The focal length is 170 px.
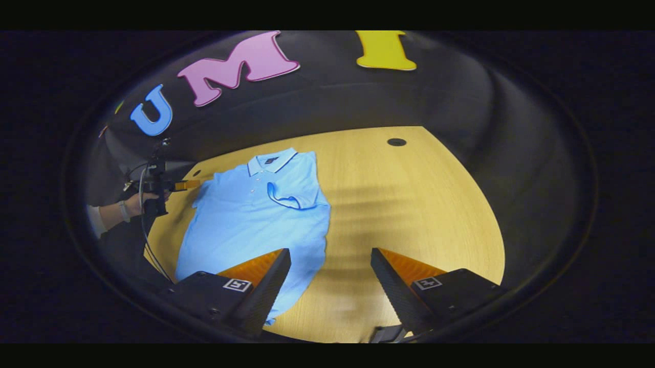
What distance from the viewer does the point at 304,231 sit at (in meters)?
0.30

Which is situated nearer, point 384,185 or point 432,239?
point 432,239

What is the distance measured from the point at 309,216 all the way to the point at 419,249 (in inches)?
8.54

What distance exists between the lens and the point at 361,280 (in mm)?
212

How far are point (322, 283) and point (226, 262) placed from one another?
21.2 centimetres

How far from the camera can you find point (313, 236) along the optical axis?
28.5 centimetres

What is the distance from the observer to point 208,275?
0.07 m

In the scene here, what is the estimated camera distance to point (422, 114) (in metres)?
0.48

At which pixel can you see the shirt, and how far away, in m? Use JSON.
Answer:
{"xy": [246, 225], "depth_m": 0.328}

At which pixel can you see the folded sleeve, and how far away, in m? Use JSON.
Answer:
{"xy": [287, 197], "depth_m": 0.359}

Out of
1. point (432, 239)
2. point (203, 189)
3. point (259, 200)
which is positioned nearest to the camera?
point (432, 239)

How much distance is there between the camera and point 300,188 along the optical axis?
376 mm

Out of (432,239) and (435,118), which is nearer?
(432,239)

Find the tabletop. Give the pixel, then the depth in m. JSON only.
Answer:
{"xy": [397, 142], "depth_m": 0.467}

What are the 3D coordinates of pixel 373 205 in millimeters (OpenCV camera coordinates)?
(90, 39, 315)

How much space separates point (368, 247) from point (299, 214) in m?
0.16

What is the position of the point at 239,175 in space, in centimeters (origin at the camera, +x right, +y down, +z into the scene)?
(-29.5, -4.7, 48.1)

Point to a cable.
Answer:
(148, 246)

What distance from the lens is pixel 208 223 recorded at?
1.159 feet

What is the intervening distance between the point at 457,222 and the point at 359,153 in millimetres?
333

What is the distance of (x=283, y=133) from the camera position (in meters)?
0.59
